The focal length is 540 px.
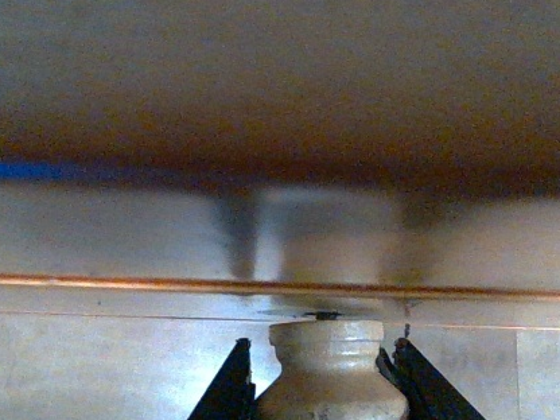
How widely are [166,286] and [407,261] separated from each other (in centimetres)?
3.6

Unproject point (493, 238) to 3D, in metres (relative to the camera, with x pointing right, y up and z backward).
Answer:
(0.024, -0.003, -0.060)

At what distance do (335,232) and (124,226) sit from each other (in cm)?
2.4

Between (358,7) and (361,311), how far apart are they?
0.184 ft

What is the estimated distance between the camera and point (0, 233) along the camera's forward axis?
0.208ft

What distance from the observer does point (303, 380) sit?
79 millimetres

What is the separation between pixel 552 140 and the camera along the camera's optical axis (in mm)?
47

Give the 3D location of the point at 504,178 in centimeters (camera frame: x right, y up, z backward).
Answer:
(1.9, 0.3, -4.7)

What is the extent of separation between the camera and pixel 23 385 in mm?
390

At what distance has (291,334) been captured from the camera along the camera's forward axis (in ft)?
0.266

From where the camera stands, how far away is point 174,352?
0.396 metres

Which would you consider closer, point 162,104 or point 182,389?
point 162,104

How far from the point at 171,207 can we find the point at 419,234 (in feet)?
0.089

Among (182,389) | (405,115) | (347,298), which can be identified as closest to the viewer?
(405,115)

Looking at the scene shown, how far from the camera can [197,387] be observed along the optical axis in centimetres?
39.1

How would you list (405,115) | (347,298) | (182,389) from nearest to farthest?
(405,115), (347,298), (182,389)

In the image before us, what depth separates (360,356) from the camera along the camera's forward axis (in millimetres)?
82

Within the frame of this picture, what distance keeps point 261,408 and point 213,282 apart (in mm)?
21

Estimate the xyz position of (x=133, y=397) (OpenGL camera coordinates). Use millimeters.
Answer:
(-108, -140, -388)

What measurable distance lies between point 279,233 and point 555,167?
2.8cm

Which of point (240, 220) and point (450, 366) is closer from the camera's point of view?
point (240, 220)

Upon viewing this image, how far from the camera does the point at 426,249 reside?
0.065 meters

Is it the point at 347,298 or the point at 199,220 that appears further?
the point at 347,298
